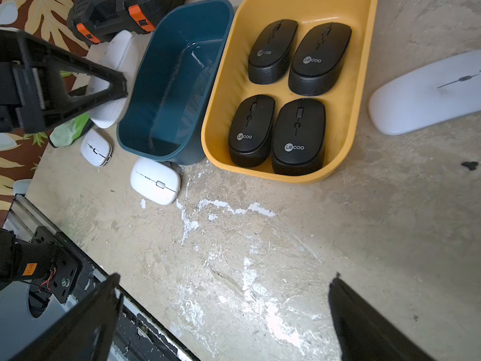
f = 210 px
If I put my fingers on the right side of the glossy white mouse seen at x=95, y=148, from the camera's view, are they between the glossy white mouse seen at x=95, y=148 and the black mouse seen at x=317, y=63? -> yes
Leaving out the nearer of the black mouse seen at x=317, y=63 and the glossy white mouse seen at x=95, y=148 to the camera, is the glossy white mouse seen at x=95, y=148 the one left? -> yes
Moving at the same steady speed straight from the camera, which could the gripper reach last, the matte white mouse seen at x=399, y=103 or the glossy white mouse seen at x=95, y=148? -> the glossy white mouse
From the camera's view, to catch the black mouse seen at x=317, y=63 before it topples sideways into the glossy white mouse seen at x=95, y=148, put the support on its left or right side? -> left
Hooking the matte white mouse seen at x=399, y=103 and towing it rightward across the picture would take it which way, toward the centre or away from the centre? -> away from the centre
